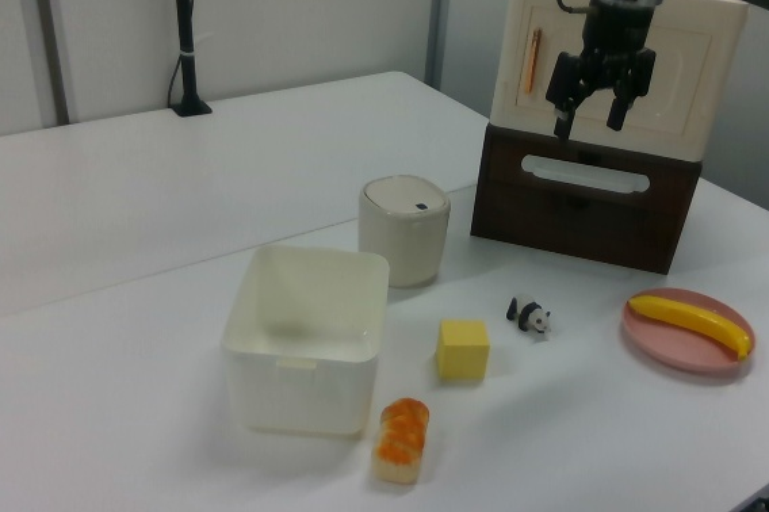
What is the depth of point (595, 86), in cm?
99.2
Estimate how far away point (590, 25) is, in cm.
96.7
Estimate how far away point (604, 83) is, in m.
1.007
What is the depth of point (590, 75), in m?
0.988
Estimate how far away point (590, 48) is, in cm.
97.3
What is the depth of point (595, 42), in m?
0.967
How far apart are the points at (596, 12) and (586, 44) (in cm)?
3.7
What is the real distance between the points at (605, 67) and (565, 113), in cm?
7.1
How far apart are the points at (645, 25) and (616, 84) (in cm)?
8.7
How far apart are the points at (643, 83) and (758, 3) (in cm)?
34.8
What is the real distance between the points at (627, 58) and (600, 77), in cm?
4.9
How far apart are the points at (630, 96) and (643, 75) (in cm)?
3.1
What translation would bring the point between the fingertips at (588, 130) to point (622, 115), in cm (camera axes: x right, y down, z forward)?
4.4, -2.0, 0.4
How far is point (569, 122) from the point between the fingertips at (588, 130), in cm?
5.4
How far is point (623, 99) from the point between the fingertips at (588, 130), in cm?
6.0
